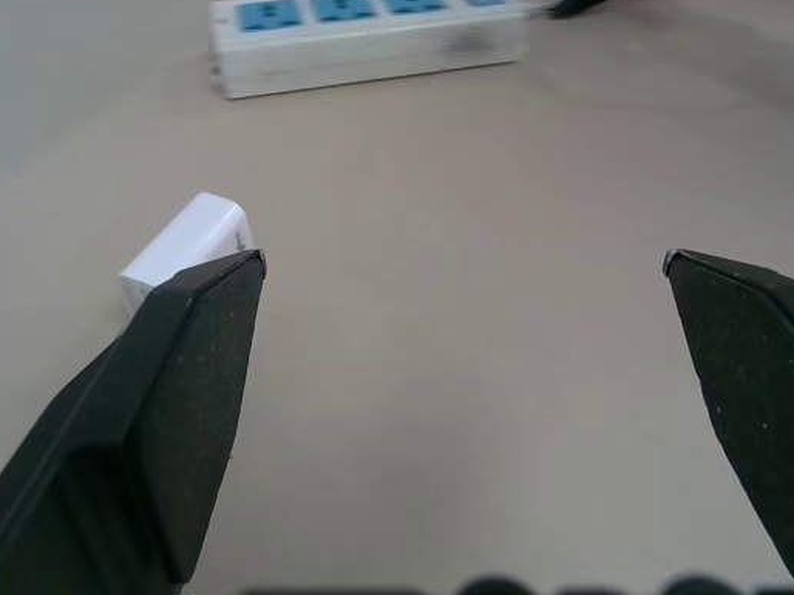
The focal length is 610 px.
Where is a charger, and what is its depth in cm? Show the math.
Position in the image: (190, 238)
Opposite edges: (121, 279), (243, 211)
Apparent size = √((243 - 121)² + (279 - 211)²) = 140 px
Real size ≈ 4.6 cm
Distance from the camera = focal length · real size / apparent size = 610 · 4.6 / 140 = 20.0 cm
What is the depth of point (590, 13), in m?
0.41
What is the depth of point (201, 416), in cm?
7.2
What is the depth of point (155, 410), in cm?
6.2
